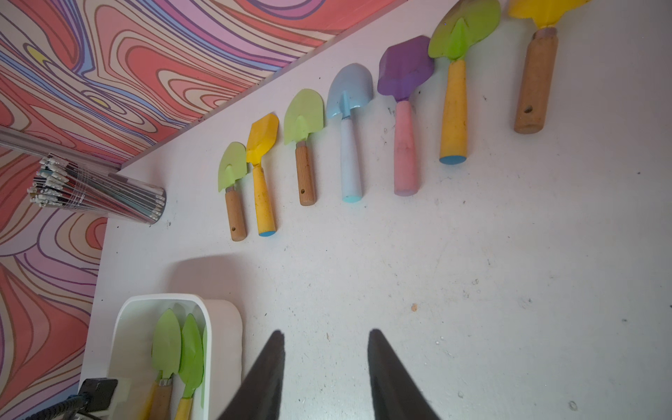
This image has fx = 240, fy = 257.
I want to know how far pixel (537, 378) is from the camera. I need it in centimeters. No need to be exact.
Approx. 20 centimeters
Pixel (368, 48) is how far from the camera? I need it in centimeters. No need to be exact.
Approx. 35 centimeters
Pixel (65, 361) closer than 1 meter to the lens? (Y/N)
Y
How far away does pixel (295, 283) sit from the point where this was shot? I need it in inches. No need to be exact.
Approx. 13 inches
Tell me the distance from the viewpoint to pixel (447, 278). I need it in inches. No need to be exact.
Approx. 9 inches
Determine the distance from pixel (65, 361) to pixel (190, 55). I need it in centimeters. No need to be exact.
Approx. 75 centimeters
